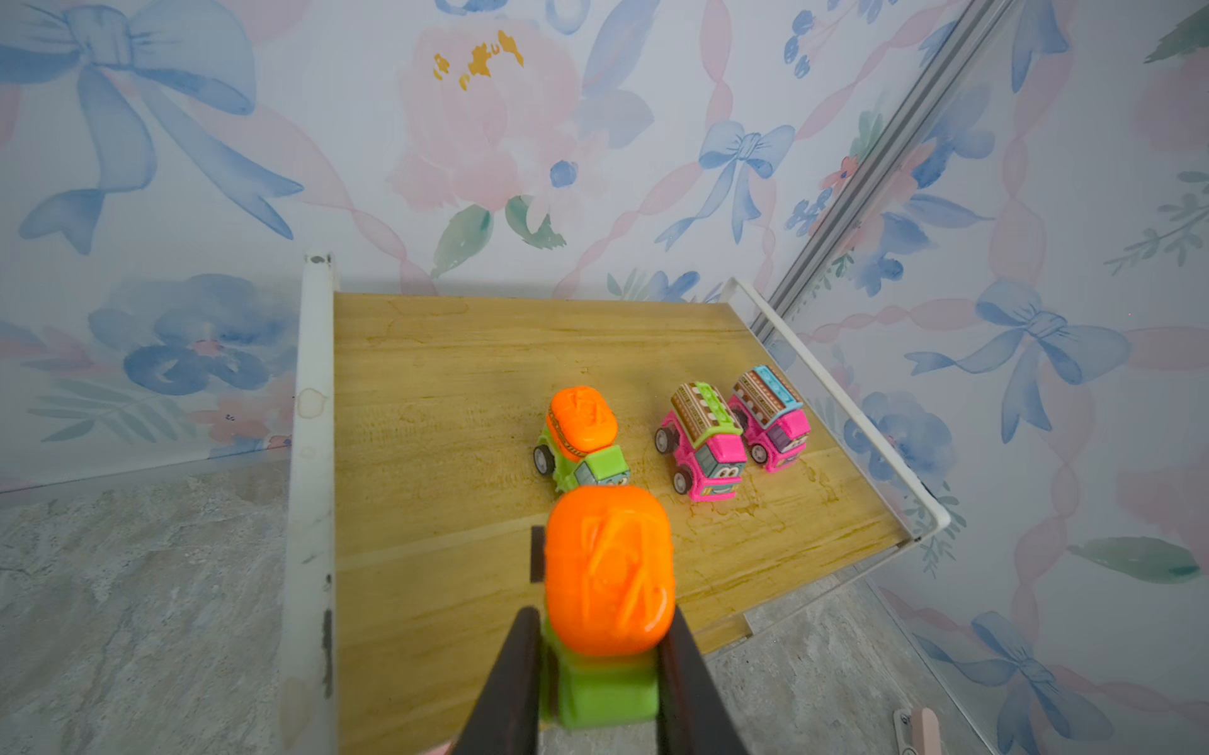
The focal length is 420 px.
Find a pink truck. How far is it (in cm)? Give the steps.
Position in the image: (766, 402)
Endpoints: (751, 370), (791, 462)
Apparent size = √((791 − 751)² + (462 − 370)²) = 100 px
True size ≈ 5.3 cm
Distance = focal length × true size / apparent size = 420 × 5.3 / 100 = 22.3 cm
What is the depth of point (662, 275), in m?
0.621
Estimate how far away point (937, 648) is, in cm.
64.2
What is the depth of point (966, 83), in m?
0.528
